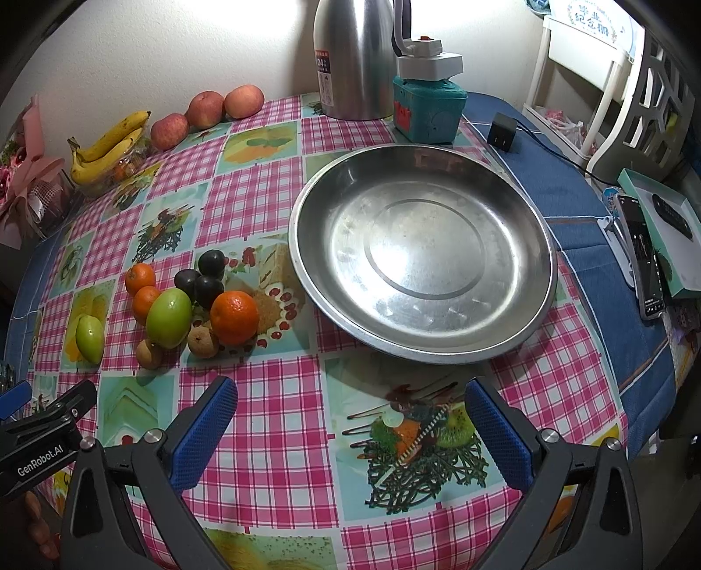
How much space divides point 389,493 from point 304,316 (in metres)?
0.14

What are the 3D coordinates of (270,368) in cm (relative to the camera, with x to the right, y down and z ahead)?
(-5.8, 4.8, 18.6)

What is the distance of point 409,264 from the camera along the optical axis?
219 mm

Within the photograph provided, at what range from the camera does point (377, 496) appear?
0.13 meters

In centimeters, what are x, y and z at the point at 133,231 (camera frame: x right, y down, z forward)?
(-29.0, -9.4, 26.6)

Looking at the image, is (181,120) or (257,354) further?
(181,120)

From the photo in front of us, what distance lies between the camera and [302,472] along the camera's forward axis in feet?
0.47

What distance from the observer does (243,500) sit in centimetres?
13.1

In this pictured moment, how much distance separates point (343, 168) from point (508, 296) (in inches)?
7.48

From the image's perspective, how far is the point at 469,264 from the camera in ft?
0.71

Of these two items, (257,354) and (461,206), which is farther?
(461,206)

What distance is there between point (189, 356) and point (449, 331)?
20.7 centimetres

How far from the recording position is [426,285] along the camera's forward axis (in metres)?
0.21

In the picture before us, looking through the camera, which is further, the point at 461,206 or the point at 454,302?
the point at 461,206

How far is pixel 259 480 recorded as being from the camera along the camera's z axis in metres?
0.14

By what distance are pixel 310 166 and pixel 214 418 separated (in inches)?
11.13

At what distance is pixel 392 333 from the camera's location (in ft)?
0.61

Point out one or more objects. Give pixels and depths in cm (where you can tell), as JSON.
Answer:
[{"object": "steel kettle", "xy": [355, 57]}, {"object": "charger", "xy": [502, 132], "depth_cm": 27.4}, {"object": "empty steel plate", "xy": [421, 259], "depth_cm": 22.0}, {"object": "teal box", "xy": [427, 110], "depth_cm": 24.6}]
